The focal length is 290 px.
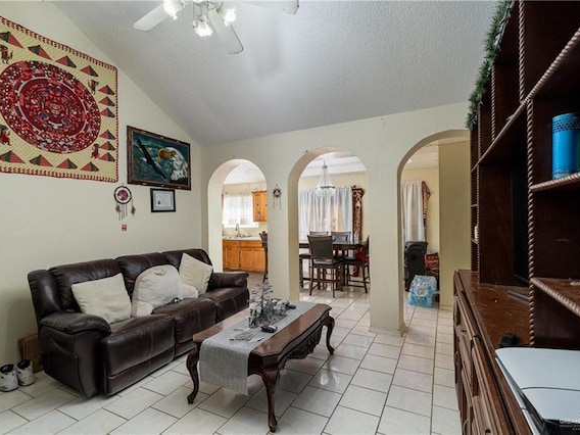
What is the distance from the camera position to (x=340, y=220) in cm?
691

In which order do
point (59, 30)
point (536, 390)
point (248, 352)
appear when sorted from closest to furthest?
point (536, 390) < point (248, 352) < point (59, 30)

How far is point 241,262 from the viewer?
24.2 feet

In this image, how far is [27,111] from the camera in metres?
2.65

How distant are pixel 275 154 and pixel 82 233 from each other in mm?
2444

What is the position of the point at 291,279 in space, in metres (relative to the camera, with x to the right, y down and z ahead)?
(0.02, 0.86, 4.00)

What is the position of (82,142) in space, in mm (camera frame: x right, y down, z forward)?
(-2201, -795, 3056)

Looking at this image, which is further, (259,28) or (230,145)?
(230,145)

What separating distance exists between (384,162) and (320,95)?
3.47 ft

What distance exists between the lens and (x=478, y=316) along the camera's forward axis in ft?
4.17

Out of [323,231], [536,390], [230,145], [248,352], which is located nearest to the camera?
[536,390]

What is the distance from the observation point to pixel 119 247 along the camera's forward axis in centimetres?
339

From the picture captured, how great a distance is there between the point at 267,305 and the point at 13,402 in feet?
6.50

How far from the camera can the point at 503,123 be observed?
57.8 inches

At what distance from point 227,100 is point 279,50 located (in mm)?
1026

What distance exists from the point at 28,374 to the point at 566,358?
342 cm

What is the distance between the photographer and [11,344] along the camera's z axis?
2.55 metres

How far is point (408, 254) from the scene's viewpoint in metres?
5.23

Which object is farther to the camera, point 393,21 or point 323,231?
point 323,231

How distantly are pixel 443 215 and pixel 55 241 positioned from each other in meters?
4.65

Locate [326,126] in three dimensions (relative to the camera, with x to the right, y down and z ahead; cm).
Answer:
(46, -116, 365)

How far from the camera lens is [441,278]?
4109 millimetres

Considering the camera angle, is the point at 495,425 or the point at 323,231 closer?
the point at 495,425
